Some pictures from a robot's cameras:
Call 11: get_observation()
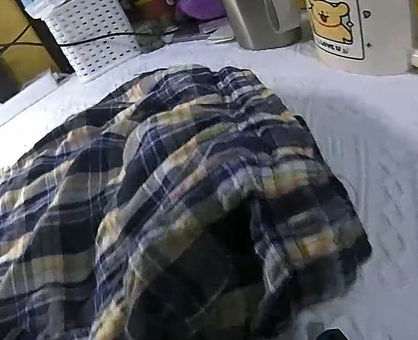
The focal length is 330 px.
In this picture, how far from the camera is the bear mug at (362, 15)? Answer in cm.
About 20.3 cm from the camera.
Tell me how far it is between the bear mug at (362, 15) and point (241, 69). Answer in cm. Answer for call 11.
Around 10.3 cm, point to point.
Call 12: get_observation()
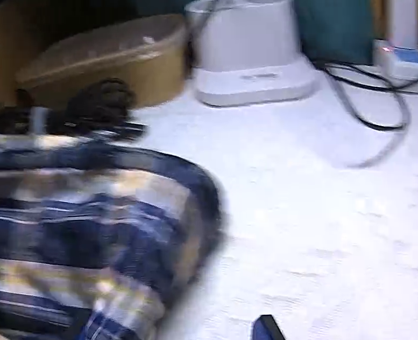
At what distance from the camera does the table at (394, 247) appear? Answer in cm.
I'd estimate 13.9 cm.
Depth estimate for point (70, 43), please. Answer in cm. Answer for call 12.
The camera is 31.0 cm from point (70, 43).
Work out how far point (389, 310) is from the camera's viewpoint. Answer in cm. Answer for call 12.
Approximately 11.5 cm.
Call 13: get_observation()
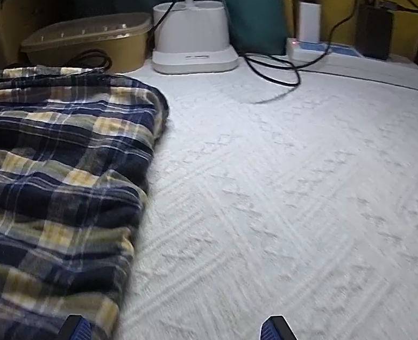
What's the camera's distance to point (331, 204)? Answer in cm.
The camera is 20.1 cm from point (331, 204).
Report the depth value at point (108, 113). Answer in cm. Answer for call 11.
About 23.4 cm.
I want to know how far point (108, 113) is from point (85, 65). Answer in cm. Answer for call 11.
Looks like 21.9 cm.
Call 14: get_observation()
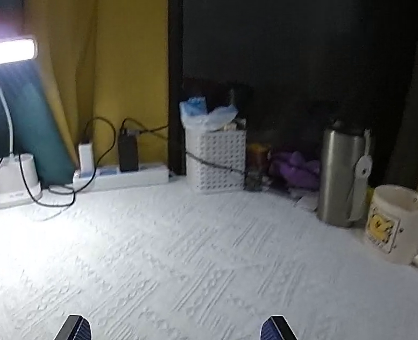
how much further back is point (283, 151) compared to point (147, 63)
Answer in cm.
12.7 cm more distance.
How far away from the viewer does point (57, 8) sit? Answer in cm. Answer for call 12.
Close to 34.7 cm.
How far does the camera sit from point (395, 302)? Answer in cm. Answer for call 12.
11.8 cm or so.
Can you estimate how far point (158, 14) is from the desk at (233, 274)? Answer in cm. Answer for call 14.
About 45.1 cm.
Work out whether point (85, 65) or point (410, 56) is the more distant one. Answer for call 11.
That's point (85, 65).
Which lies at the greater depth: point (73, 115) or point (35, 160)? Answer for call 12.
Point (73, 115) is farther.
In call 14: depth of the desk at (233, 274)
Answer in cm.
Somewhere near 38.1 cm.
